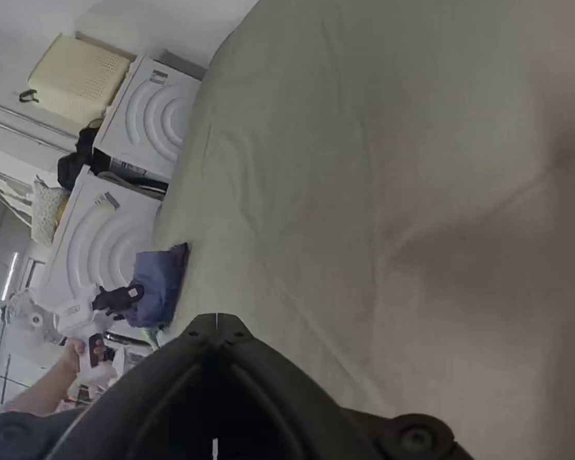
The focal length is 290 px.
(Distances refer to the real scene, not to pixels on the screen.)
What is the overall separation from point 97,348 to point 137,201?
63.3 centimetres

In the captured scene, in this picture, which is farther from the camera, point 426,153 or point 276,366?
point 426,153

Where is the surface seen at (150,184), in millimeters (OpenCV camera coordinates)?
(-570, -182, 1124)

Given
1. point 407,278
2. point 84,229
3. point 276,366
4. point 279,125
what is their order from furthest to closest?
point 84,229 → point 279,125 → point 407,278 → point 276,366

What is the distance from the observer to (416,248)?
17.2cm

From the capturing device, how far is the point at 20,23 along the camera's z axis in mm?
876

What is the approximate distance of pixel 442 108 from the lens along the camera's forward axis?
175 millimetres

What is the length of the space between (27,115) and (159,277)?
6.378 feet

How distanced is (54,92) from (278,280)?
1433mm

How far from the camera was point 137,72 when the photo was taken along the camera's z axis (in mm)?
1075

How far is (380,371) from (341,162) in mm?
168

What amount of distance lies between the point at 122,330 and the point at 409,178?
109.0cm

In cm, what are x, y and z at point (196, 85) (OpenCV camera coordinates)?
(-42.3, -70.1, 125.7)

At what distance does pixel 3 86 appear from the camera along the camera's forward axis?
1.206 meters

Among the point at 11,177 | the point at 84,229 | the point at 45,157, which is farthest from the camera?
the point at 11,177

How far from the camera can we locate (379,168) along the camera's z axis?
0.214 meters

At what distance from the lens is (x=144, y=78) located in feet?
3.583

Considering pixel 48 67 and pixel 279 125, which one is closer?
pixel 279 125

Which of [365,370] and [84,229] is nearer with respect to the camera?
[365,370]

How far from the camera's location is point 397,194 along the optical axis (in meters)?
0.195

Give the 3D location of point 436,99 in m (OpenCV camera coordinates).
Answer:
(0.109, -0.085, 0.180)

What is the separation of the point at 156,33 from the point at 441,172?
4.837 ft

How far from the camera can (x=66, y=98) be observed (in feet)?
3.305
